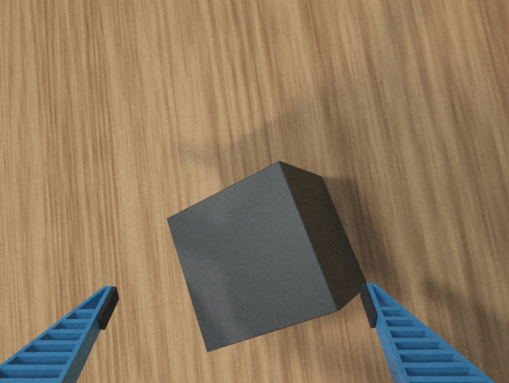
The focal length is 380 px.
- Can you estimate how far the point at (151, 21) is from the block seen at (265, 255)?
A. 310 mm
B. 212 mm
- B
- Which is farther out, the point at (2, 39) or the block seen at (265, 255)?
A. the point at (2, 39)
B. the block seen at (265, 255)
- A
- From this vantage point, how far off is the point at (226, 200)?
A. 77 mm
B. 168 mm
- B
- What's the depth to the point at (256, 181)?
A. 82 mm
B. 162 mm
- B
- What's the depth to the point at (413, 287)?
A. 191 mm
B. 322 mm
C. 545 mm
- A
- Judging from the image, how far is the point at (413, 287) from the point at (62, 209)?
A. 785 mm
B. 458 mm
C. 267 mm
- C
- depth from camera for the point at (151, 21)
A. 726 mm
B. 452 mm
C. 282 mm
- C
